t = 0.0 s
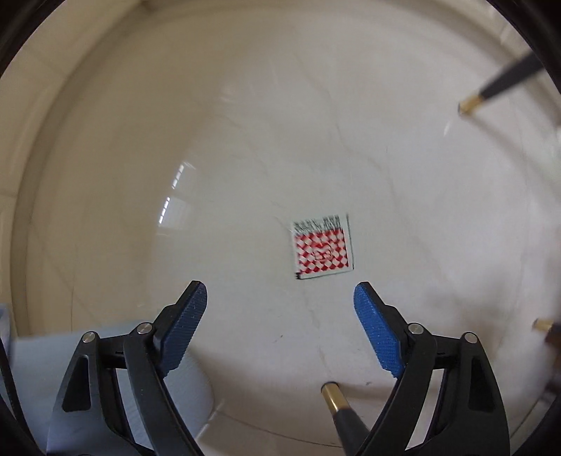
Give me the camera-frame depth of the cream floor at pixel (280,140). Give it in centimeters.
That's 22.0 centimeters.
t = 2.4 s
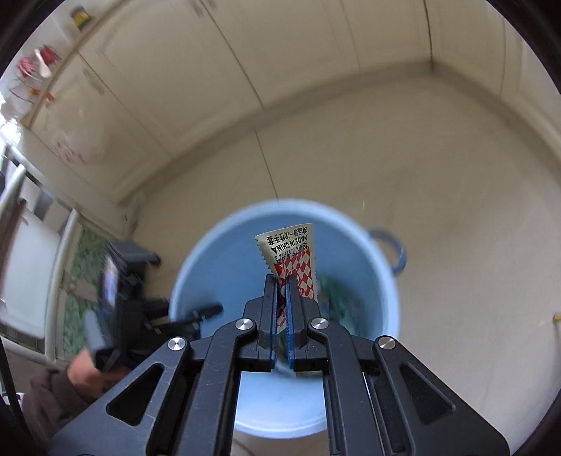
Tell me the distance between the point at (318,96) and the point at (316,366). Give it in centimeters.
Somewhere around 93.4 centimeters.
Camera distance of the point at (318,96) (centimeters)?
It's about 77.8 centimeters away.
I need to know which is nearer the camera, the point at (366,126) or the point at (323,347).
It looks like the point at (323,347) is nearer.
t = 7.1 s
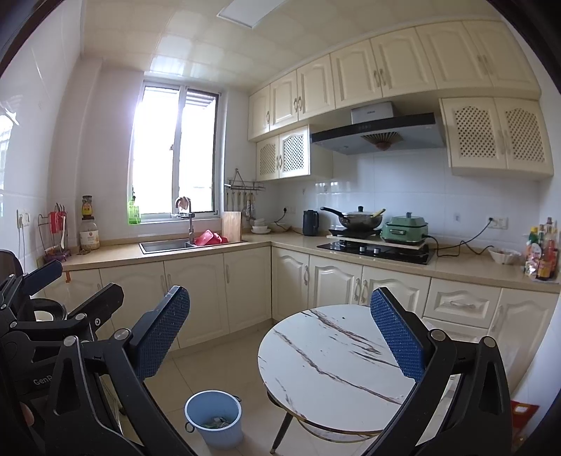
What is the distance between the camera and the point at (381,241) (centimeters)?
It's 122.2 centimeters away.
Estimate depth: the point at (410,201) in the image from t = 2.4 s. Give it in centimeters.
Close to 42.7 centimeters.
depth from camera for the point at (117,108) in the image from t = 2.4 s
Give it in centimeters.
That's 55.4 centimeters.
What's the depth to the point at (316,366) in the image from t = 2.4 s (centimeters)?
It's about 6.9 centimeters away.
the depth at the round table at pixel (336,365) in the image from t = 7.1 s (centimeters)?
Close to 44.8 centimeters.
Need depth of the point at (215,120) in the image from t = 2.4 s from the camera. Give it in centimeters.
Looks like 75.8 centimeters.
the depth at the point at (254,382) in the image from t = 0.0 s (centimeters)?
The camera is 18.2 centimeters from the point at (254,382) in the image from t = 0.0 s.
